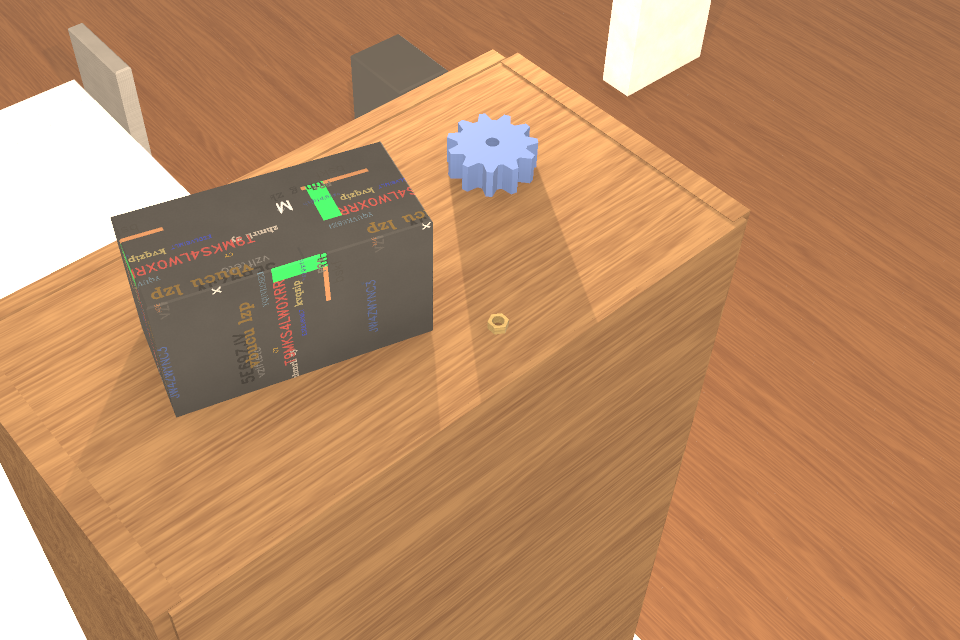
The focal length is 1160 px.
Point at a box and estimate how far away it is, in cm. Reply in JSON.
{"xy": [278, 274], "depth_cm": 51.6}
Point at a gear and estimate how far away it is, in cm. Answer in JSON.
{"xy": [491, 154], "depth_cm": 66.0}
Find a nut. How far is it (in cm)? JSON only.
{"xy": [498, 319], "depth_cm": 59.8}
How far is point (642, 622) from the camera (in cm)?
212.4
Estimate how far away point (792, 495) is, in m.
2.317
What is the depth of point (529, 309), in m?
0.606
